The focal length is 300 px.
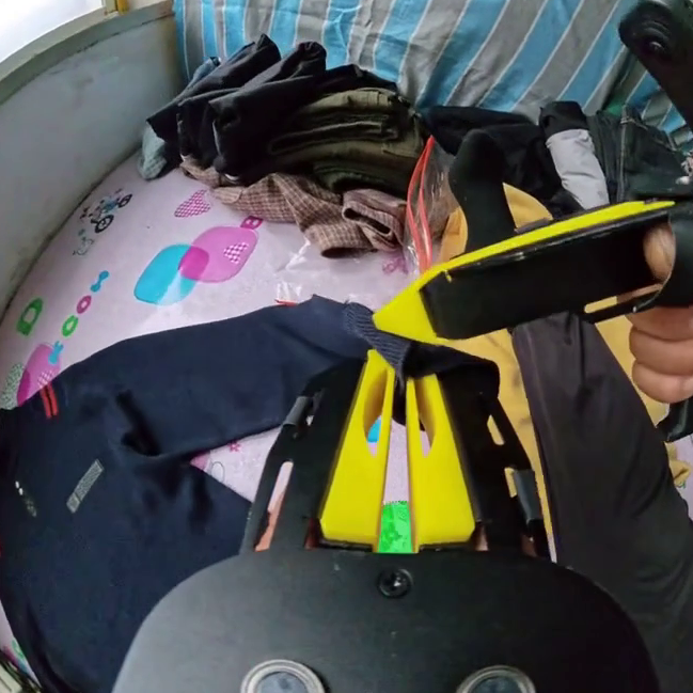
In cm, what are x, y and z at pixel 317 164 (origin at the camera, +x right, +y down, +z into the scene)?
(-7.0, -38.4, 57.5)

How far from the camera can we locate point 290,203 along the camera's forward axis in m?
0.566

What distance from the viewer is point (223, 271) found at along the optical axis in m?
0.587

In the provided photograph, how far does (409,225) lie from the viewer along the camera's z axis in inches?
21.50

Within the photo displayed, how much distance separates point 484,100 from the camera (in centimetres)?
65.1

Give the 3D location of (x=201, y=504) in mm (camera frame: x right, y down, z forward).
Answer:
(-223, 230, 385)

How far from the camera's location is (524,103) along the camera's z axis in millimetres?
602

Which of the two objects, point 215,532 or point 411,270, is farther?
point 411,270

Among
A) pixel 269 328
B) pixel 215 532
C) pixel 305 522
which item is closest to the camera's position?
pixel 305 522

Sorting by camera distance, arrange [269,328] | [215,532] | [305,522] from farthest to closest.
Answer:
[269,328], [215,532], [305,522]

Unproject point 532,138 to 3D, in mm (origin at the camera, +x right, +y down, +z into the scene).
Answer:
(500, -600, 620)

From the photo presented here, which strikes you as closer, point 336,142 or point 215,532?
point 215,532

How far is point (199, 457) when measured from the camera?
0.422 m

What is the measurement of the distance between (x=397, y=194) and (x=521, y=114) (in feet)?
1.769

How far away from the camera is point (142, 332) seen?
0.521 metres

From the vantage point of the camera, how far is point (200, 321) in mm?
532

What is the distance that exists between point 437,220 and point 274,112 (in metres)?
0.401

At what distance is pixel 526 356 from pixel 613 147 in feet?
2.304

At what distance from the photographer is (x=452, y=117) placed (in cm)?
68.2

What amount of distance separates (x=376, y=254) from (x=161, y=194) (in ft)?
2.180

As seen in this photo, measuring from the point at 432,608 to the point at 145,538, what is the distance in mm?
524

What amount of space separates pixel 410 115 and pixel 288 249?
41.4 cm

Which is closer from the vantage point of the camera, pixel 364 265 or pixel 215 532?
pixel 215 532
